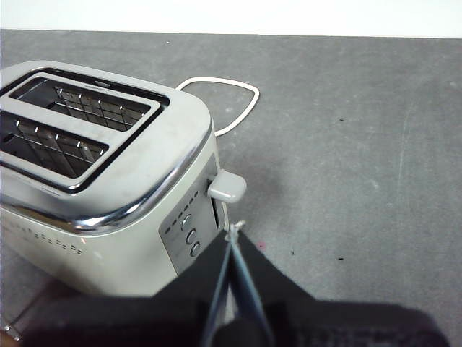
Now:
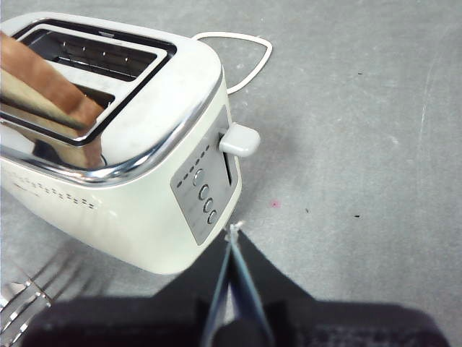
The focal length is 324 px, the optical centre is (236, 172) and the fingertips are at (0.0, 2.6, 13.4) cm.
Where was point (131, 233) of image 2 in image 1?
[117, 278]
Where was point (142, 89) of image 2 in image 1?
[135, 139]
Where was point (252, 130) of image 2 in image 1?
[239, 176]
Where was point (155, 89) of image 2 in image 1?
[148, 139]
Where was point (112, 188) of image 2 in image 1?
[101, 236]
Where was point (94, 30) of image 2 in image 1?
[90, 80]
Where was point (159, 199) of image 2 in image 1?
[148, 246]
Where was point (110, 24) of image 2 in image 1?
[107, 74]
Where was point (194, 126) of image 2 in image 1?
[184, 174]
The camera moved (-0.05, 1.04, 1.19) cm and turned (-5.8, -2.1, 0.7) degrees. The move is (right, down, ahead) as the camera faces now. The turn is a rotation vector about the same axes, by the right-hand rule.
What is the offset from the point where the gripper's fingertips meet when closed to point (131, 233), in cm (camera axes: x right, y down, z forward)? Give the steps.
In image 1: (117, 278)
Lens distortion: small
Corrected for the turn = (117, 278) rotated by (5.8, 2.1, -0.7) degrees = (134, 243)
Shift in y = 243 - 233 = 10 px
Pixels from centre = 243 - 172 = 71 px
Depth = (focal length * move down - pixels from centre * move ahead) / shift = (324 * 1.04 - 71 * 1.19) / 10 = (336.96 - 84.49) / 10 = 252.47 / 10 = 25.2 cm
Right of the camera = (x - centre x) * depth / focal length = (131 - 236) * 25.2 / 324 = -8.2 cm
Down from the camera = (y - centre y) * depth / focal length = (233 - 172) * 25.2 / 324 = 4.7 cm
From the fingertips = (right, down, depth) - fingertips = (-8.2, 4.7, 25.2) - (0.0, 2.6, 13.4) = (-8.2, 2.1, 11.8) cm
If I closed now, would that point be between the fingertips? no
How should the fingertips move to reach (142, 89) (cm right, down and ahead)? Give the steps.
In image 1: (135, 139)
Lens distortion: small
Corrected for the turn = (135, 139) rotated by (5.8, 2.1, -0.7) degrees = (146, 107)
Shift in y = 107 - 89 = 18 px
Pixels from centre = 107 - 172 = -65 px
Depth = (focal length * move down - pixels from centre * move ahead) / shift = (324 * 1.04 - (-65) * 1.19) / 18 = (336.96 - (-77.35)) / 18 = 414.31 / 18 = 23.0 cm
Right of the camera = (x - centre x) * depth / focal length = (142 - 236) * 23.0 / 324 = -6.7 cm
Down from the camera = (y - centre y) * depth / focal length = (89 - 172) * 23.0 / 324 = -5.9 cm
From the fingertips = (right, down, depth) - fingertips = (-6.7, -5.9, 23.0) - (0.0, 2.6, 13.4) = (-6.7, -8.5, 9.6) cm
If I closed now, would that point be between the fingertips? no
